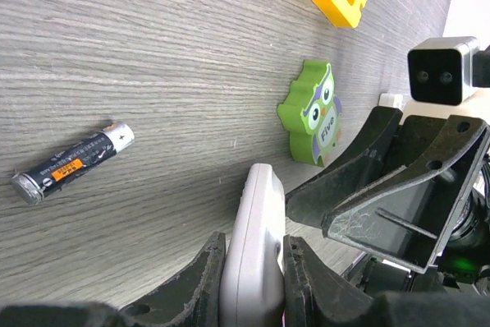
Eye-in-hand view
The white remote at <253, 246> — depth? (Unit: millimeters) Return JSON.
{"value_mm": 122}
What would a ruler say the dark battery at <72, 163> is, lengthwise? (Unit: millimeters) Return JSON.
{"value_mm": 42}
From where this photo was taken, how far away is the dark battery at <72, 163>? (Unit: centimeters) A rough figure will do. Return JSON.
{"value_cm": 12}
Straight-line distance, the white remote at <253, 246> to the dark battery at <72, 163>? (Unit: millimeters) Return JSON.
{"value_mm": 66}
